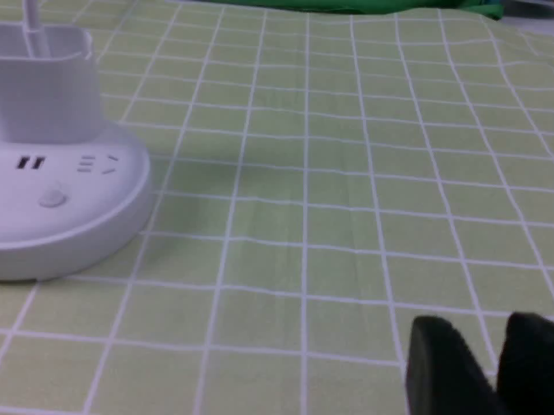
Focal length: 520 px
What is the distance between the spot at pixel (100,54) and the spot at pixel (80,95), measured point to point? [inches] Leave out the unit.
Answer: 8.1
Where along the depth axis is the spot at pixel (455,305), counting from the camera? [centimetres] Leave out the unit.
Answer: 29.5
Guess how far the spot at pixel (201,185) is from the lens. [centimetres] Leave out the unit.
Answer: 36.2
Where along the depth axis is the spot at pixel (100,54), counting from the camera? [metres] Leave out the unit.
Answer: 0.501
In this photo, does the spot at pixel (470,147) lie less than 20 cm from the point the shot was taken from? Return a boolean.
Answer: false
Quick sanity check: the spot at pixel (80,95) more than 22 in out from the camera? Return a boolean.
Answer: false
